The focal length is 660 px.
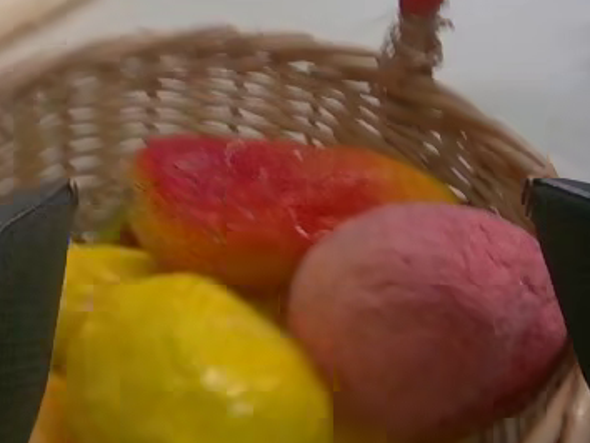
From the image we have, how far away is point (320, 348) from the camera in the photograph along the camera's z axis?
14.2 centimetres

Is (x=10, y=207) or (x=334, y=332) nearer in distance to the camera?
(x=10, y=207)

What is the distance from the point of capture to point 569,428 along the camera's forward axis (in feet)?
0.402

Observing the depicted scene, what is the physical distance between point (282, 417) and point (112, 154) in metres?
0.156

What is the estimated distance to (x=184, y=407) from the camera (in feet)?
0.409

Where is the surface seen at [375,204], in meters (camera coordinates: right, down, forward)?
(0.022, -0.005, 0.185)

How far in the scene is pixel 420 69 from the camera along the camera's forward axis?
0.210 m

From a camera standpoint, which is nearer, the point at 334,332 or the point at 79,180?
the point at 334,332

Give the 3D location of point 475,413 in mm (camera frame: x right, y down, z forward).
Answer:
(34, 37, 134)

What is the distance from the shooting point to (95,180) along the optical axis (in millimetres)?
254

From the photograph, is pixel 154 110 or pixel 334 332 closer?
pixel 334 332

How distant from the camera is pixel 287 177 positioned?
18.8cm

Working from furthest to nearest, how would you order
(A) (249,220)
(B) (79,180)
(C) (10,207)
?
(B) (79,180) > (A) (249,220) > (C) (10,207)

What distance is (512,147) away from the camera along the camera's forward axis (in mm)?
196

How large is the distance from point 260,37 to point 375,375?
14.1 cm

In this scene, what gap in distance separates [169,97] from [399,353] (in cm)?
15.4

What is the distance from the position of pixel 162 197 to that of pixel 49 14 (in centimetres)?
36.3

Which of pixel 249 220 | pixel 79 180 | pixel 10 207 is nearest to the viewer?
pixel 10 207

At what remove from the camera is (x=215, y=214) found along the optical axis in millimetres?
178

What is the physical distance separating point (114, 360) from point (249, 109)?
0.454 ft

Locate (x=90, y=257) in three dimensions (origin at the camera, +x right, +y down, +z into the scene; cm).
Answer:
(-5.7, 1.0, 18.1)

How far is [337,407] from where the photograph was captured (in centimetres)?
14.3

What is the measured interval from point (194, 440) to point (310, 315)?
0.119 ft
